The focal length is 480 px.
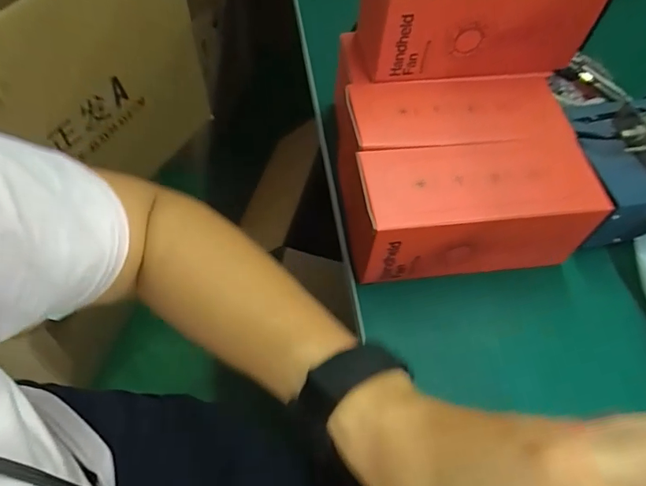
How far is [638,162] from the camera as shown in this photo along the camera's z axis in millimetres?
398

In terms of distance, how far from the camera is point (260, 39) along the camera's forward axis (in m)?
1.071

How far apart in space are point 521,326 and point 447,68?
0.262 meters

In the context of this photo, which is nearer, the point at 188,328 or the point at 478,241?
the point at 188,328

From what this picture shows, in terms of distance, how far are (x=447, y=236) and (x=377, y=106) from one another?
0.422 ft

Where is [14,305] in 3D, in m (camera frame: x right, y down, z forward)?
(-0.144, 0.029, 0.224)

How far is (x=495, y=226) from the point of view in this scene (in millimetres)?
354

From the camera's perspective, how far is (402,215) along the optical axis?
0.346 m

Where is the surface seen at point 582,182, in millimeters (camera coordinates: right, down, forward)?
(198, -46, 366)

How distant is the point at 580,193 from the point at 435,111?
5.21 inches

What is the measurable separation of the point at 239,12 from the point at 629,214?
0.879 metres

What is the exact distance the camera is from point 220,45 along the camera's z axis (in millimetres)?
1094

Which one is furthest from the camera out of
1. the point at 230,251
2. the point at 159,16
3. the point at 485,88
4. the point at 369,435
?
the point at 159,16

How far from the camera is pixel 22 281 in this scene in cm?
22.0

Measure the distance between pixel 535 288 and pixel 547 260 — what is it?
6.6 cm

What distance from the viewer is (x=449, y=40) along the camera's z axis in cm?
39.1

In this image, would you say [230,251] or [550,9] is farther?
[550,9]

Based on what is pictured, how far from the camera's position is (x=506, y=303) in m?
0.484

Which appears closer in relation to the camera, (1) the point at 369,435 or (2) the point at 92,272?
(1) the point at 369,435

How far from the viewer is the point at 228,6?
97.5 cm

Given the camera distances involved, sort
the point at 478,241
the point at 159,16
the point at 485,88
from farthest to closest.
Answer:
1. the point at 159,16
2. the point at 485,88
3. the point at 478,241

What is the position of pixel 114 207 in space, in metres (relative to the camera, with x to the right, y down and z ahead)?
(-0.117, -0.020, 0.269)

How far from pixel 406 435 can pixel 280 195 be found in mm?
1591
